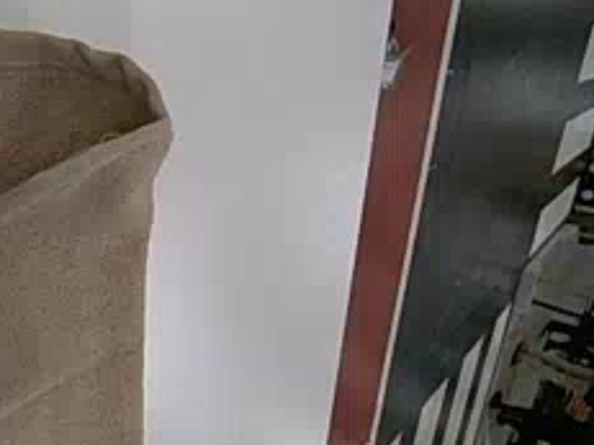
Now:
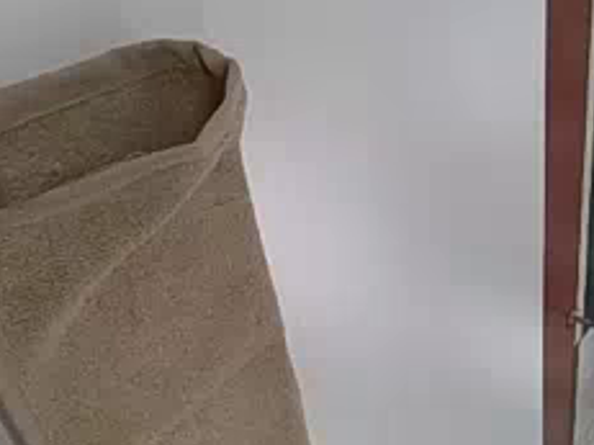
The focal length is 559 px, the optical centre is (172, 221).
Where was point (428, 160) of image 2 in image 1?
[245, 277]
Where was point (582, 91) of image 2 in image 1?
[402, 248]
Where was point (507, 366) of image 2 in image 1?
out of view
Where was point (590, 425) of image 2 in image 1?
out of view
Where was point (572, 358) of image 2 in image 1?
out of view
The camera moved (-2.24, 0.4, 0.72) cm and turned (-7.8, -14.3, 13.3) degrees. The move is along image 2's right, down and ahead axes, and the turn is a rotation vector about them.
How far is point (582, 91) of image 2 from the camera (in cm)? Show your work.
Match in image 1: (402, 248)
Lens distortion: small
Corrected for the turn = (402, 248) rotated by (7.8, 14.3, -13.3) degrees = (581, 90)
Shift in x = 581 - 582 = -1 px, too small to triangulate
Depth by eye ≈ 260.4 cm
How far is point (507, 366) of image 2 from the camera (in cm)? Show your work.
Match in image 1: out of view, so can't triangulate
Depth by eye ≈ 62.0 cm
